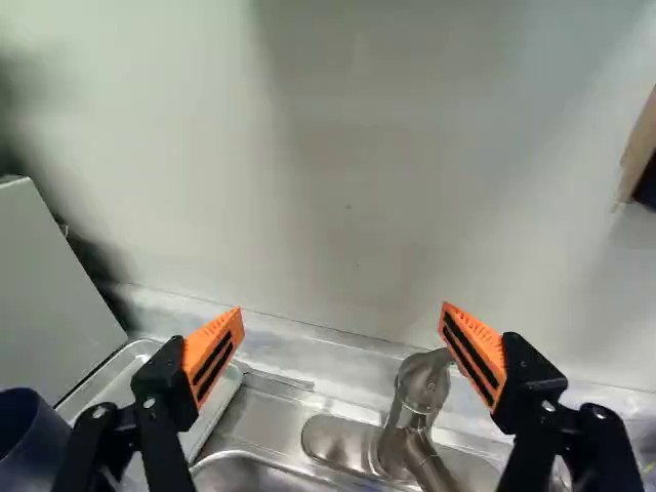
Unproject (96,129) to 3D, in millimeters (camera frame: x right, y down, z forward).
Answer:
(-304, -160, 302)

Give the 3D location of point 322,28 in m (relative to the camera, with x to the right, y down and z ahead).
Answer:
(-0.012, -0.184, 0.196)

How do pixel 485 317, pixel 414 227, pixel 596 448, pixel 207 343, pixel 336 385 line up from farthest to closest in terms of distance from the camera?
pixel 336 385 → pixel 485 317 → pixel 414 227 → pixel 207 343 → pixel 596 448

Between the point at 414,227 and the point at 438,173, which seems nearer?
the point at 438,173

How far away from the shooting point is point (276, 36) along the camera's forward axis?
0.207m

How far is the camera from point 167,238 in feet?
1.227

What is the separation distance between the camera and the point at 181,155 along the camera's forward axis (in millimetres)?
292

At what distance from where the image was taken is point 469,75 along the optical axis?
18.9 cm

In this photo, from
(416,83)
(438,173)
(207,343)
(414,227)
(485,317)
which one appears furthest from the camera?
(485,317)

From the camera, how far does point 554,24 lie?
0.162 metres

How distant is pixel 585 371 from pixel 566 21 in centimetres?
38.5

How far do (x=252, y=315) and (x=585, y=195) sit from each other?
438 millimetres

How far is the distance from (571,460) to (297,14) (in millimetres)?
318

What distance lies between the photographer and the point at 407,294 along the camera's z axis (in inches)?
12.44

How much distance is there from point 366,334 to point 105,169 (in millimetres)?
440

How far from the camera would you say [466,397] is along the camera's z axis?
34.9cm

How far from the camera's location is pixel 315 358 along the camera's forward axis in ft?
1.288

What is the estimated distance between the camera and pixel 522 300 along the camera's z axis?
280mm

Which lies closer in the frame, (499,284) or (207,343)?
(207,343)

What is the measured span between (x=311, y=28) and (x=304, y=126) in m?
0.074

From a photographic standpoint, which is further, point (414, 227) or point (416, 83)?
point (414, 227)

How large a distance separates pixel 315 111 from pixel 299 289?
9.01 inches

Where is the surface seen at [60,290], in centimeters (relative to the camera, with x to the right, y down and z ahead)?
(-37.7, 4.8, 32.6)
